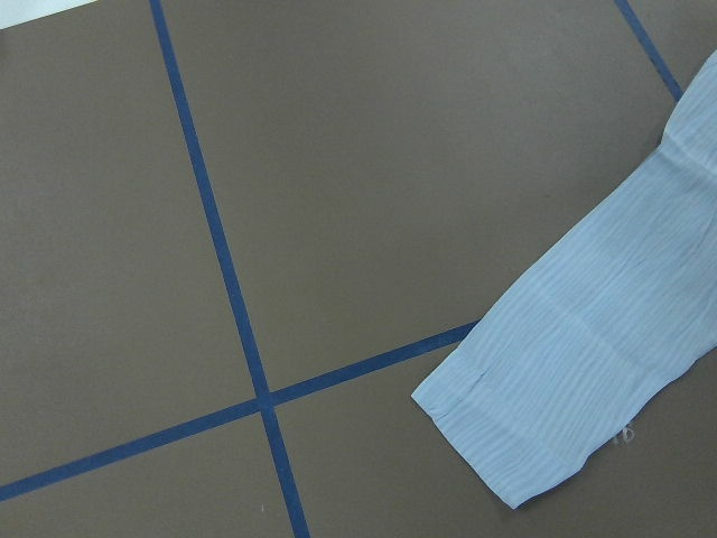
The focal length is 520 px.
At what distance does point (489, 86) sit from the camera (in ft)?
1.460

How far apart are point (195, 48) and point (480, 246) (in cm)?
30.3

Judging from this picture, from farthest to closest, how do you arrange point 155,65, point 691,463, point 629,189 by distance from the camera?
point 155,65
point 629,189
point 691,463

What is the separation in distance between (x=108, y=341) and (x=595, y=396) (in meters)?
0.357

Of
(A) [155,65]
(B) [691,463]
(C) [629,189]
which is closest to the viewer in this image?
(B) [691,463]

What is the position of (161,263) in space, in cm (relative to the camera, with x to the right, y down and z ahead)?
(-15.3, -0.6, 40.5)

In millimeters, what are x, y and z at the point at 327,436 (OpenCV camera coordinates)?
(-22, 116, 367)

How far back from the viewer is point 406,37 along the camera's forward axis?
18.14 inches

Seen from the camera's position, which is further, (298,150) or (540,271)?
(298,150)

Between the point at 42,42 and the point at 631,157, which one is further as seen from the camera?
the point at 42,42

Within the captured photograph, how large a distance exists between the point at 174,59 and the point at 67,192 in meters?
0.147

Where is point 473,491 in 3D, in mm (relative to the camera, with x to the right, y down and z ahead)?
(78, 149, 355)

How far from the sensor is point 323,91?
44.7 cm

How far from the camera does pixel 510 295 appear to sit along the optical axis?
392mm

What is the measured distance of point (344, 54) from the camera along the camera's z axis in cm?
45.7

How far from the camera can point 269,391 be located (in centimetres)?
37.6

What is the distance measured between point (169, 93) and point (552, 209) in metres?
0.335

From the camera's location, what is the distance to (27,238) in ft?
1.354

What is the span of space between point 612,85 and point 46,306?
49.3 cm

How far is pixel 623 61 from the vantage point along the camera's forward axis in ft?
1.478

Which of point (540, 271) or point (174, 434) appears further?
point (540, 271)

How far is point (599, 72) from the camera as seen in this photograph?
1.469 ft

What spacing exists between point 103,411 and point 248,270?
0.144 meters
